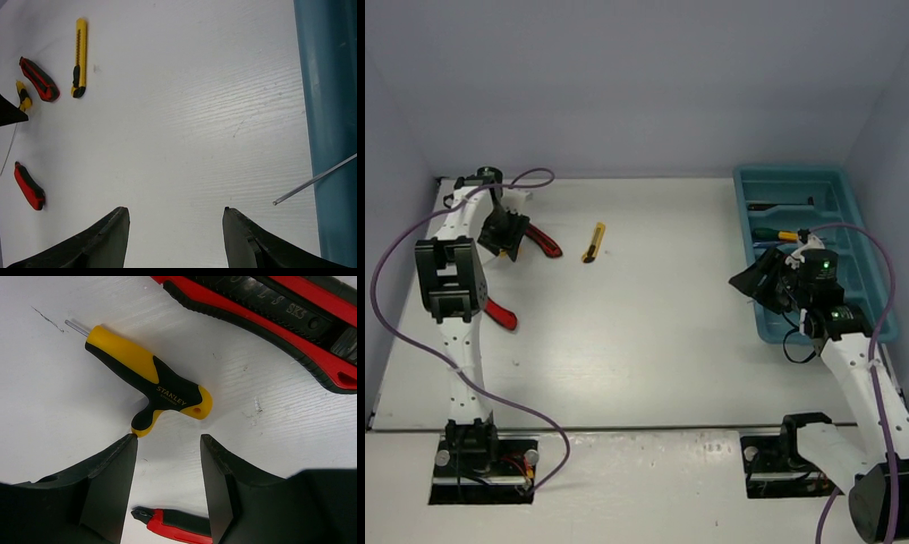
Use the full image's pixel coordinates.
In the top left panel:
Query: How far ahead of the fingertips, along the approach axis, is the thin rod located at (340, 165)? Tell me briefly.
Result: 32 mm from the fingertips.
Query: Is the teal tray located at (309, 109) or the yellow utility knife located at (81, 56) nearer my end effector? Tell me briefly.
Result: That would be the teal tray.
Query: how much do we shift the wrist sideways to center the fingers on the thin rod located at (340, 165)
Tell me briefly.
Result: I'd say 98 mm right.
